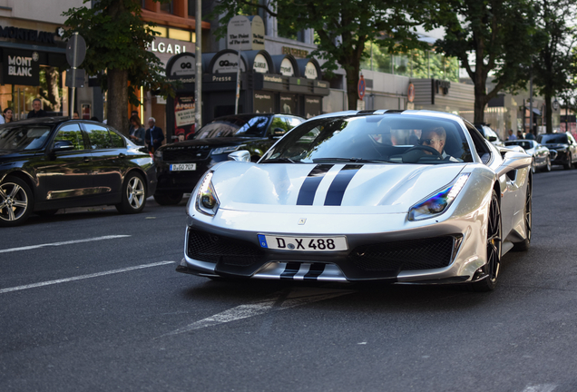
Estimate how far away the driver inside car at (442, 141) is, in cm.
604.3
